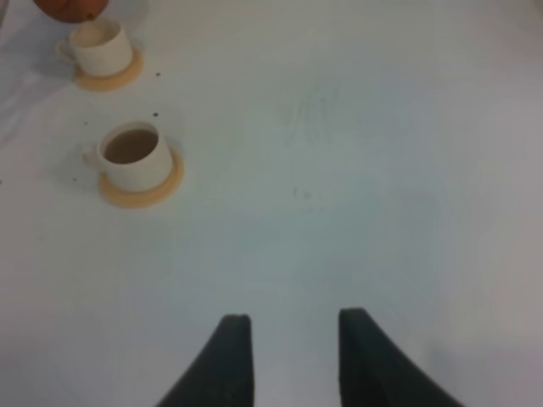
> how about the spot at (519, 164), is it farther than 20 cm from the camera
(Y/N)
Y
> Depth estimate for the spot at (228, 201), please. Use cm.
It's about 46.2 cm away.
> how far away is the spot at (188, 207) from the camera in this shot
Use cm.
I'd estimate 46.2 cm.
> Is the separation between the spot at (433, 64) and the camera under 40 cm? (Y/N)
N
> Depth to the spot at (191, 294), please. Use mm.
Looks like 408 mm.
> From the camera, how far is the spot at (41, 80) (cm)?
Close to 59.0 cm.
